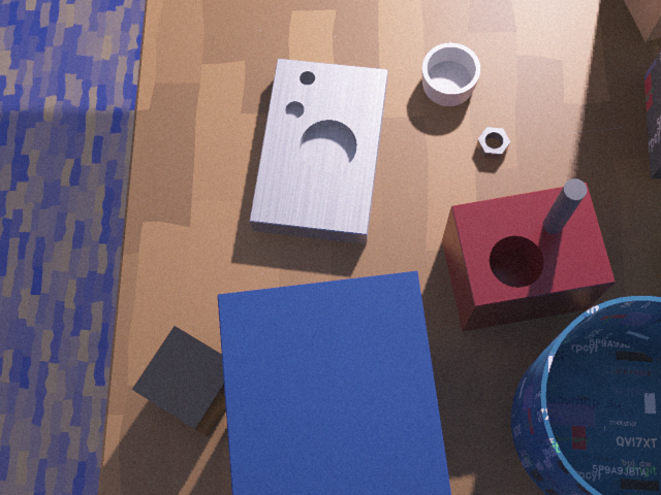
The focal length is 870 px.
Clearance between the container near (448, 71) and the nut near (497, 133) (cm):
2.2
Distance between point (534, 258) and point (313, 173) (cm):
13.1
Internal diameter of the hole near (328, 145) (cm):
3.3
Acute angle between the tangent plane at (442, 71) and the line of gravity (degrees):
90
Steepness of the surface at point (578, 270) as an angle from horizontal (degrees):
0
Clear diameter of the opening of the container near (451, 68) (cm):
2.9
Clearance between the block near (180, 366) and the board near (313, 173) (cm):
7.2
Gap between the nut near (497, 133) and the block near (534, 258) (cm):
4.3
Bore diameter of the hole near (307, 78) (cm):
0.9
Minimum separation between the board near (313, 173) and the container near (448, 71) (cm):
2.0
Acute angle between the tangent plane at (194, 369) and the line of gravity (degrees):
90
